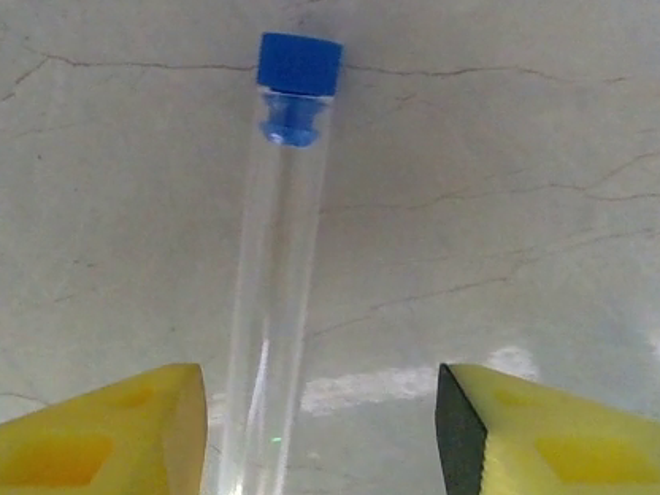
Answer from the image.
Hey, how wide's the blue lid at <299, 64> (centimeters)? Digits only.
1.0
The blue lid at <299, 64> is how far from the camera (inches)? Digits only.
4.5
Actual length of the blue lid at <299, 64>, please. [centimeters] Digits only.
1.5
